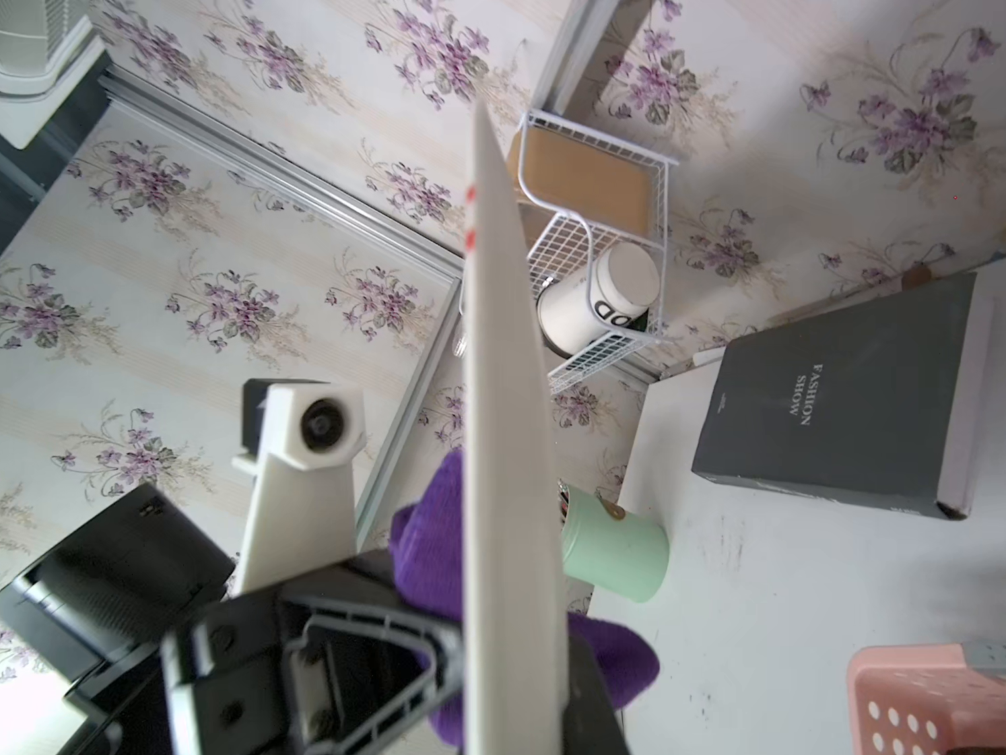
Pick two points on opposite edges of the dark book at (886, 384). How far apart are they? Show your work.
Physical span ≈ 26.6 cm
Edges: (722, 359), (979, 399)
Span in the image = √((979 - 722)² + (399 - 359)²) = 260 px
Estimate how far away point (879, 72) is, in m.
0.343
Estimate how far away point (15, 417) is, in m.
0.575
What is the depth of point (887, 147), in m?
0.385
